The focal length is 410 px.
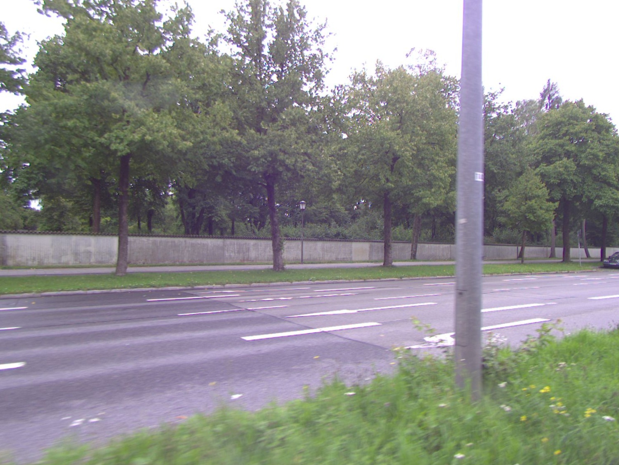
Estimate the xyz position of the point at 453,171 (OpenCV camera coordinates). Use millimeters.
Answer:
(8658, -3555, 25402)

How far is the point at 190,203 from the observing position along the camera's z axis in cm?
3017

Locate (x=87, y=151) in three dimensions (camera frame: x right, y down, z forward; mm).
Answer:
(-9525, -3335, 16906)

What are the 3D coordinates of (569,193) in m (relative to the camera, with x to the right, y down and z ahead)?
(23.78, -3.39, 39.31)

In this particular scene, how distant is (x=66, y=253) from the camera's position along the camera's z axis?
2446 cm

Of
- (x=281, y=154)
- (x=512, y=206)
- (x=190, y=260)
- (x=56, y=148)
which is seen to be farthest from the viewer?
(x=512, y=206)

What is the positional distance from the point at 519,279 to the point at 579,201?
78.3ft

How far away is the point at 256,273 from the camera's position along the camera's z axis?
726 inches

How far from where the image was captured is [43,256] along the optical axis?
23.7 m

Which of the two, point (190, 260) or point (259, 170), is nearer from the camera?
point (259, 170)

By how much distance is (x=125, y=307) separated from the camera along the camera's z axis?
368 inches

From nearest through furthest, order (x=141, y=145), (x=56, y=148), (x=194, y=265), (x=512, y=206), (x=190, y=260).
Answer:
(x=56, y=148) < (x=141, y=145) < (x=194, y=265) < (x=190, y=260) < (x=512, y=206)

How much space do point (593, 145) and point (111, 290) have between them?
38886 millimetres

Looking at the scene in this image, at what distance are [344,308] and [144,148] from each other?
11921 mm

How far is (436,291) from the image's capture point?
1319 centimetres

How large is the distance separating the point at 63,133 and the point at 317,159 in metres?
9.50

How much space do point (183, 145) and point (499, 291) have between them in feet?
37.3

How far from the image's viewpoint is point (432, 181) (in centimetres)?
2253

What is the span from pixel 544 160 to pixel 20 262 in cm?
4330

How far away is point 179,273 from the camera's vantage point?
16974 mm

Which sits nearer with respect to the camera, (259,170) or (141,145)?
(141,145)

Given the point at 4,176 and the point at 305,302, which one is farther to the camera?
the point at 4,176

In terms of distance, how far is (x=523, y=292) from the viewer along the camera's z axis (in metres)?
13.6
